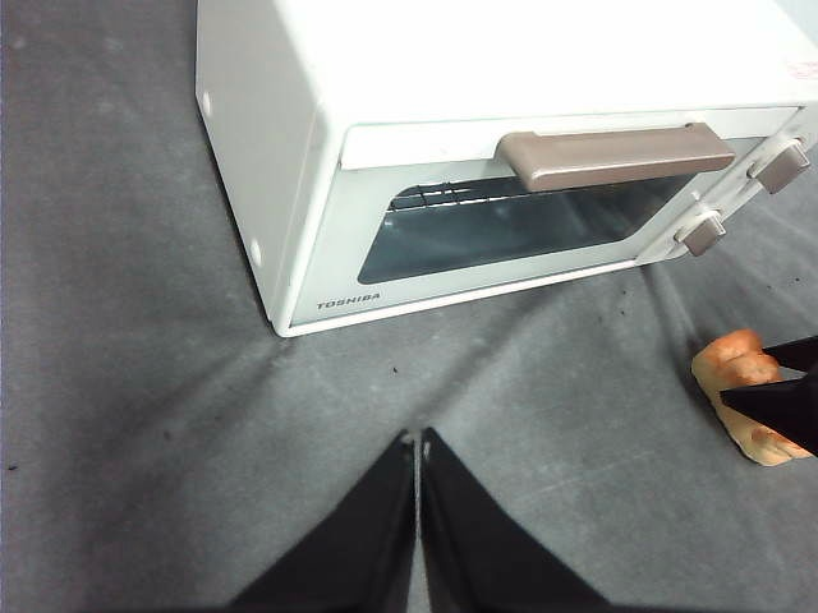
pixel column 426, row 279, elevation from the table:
63 mm
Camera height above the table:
346 mm
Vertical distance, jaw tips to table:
233 mm
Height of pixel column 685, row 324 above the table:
0 mm
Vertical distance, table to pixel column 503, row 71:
210 mm
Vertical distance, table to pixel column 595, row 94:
209 mm
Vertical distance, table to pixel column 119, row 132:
0 mm
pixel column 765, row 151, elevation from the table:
165 mm
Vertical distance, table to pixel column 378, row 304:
44 mm
